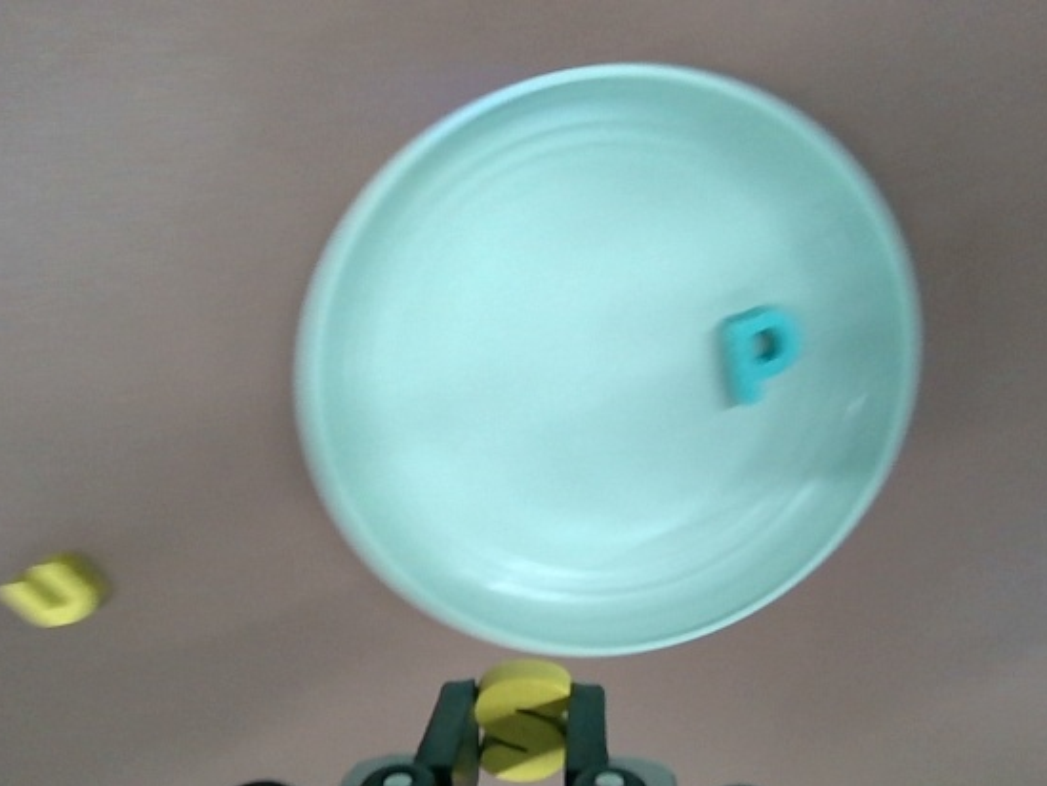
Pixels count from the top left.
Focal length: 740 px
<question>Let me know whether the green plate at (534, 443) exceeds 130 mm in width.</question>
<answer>yes</answer>
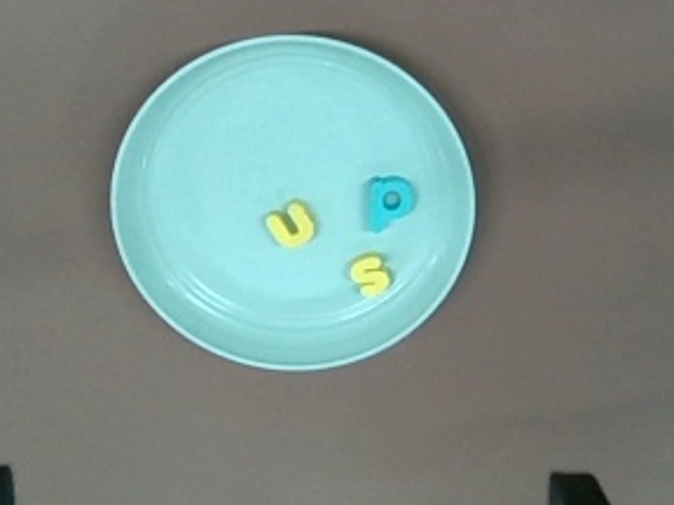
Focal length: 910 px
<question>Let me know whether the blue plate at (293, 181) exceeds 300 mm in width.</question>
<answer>no</answer>
